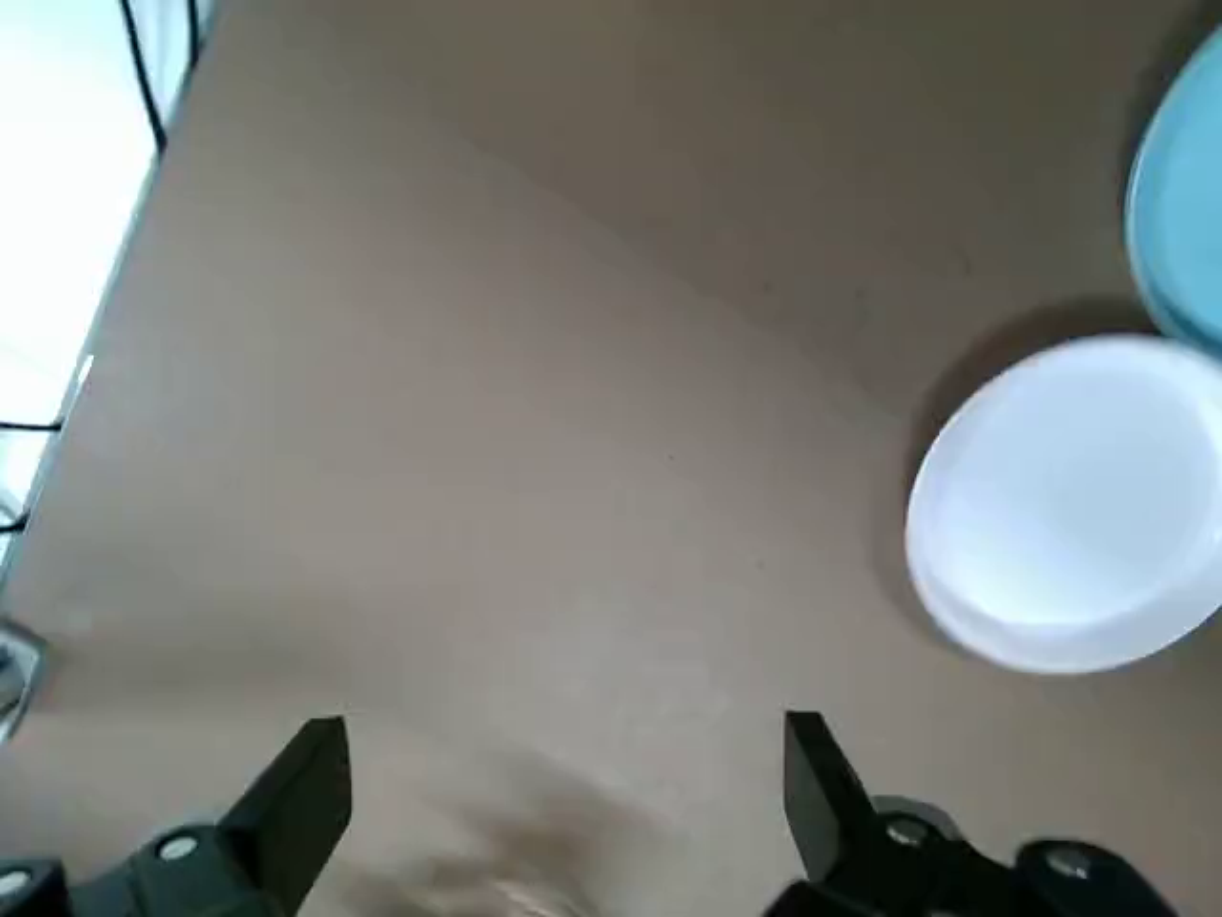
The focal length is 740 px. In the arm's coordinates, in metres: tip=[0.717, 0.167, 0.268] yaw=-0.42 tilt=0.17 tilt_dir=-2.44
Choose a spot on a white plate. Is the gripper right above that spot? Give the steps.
White plate: at (1068, 512)
Spot straight below the gripper: (635, 434)
Gap right in the image ≈ 0.235 m
Gap up in the image ≈ -0.041 m
Image right, in the arm's axes = (cos(yaw), sin(yaw)) = (cos(-0.42), sin(-0.42)) = (0.913, -0.408)
Image up, in the arm's axes = (-sin(yaw), cos(yaw)) = (0.408, 0.913)
Move = gap right * image right + gap up * image up = 0.235 * (0.913, -0.408) + (-0.041) * (0.408, 0.913) = (0.198, -0.133) m
New position = tip + move = (0.717, 0.167) + (0.198, -0.133) = (0.915, 0.034) m
Distance to move = sqrt(0.198^2 + (-0.133)^2) = 0.239 m
Lined up (within 0.02 m)? 0.239 >= 0.02, so no
